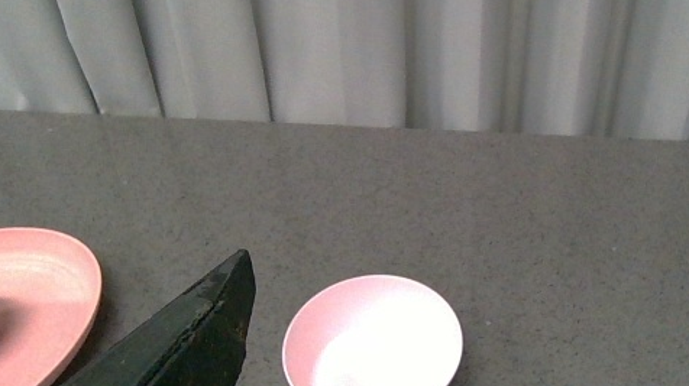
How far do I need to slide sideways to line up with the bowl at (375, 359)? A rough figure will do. 2 in to the left
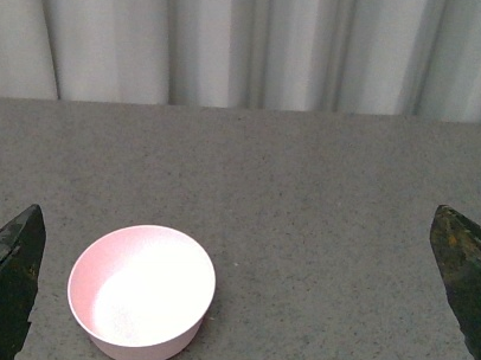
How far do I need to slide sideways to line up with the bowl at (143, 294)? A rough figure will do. 2 in to the left
